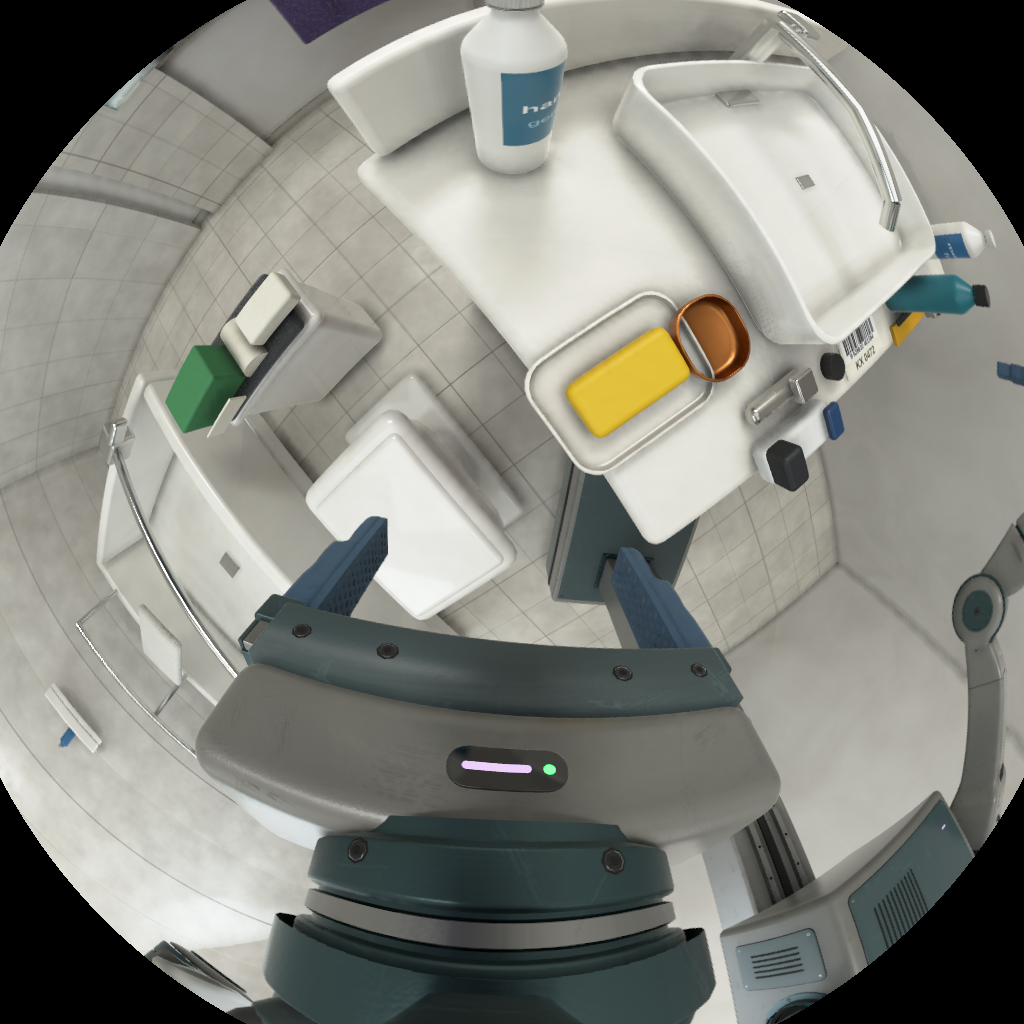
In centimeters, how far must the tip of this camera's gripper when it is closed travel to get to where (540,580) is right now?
127.4

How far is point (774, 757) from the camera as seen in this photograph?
96.3 cm

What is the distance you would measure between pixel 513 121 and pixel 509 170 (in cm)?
8.3

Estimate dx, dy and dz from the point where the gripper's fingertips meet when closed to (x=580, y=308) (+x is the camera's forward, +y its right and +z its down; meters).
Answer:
(0.126, 0.070, -0.213)

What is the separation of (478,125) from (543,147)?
6.7cm

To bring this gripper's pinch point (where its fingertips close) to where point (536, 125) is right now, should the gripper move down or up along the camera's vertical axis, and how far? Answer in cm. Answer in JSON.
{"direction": "up", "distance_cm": 32.7}

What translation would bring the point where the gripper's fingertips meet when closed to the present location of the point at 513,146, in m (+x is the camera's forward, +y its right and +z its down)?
(0.017, 0.006, -0.333)

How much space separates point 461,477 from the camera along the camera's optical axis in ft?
2.83

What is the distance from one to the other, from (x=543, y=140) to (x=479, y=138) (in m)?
0.06

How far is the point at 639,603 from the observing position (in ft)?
0.43

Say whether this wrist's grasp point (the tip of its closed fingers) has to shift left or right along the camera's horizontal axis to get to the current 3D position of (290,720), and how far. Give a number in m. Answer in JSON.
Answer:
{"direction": "left", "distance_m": 0.033}

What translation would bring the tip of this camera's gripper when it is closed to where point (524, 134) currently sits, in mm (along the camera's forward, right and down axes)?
(0, 15, -327)

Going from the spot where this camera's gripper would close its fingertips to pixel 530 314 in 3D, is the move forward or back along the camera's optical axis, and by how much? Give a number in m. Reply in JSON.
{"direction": "forward", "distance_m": 0.129}

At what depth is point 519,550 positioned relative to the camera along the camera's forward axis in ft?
4.43

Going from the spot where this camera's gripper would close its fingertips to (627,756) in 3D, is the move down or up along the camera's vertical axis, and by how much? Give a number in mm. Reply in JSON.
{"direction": "down", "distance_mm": 23}

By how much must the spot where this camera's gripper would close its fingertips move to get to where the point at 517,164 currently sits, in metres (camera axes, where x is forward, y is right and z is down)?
(0.047, 0.009, -0.345)

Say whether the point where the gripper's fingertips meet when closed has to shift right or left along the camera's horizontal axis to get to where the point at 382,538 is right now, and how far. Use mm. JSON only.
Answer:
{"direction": "left", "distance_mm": 55}

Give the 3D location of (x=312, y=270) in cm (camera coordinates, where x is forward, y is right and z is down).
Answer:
(92.8, -74.5, -90.2)

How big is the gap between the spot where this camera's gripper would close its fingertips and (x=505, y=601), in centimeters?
132.9

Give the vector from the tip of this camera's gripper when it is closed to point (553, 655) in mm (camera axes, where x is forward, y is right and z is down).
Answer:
(-91, 13, 13)
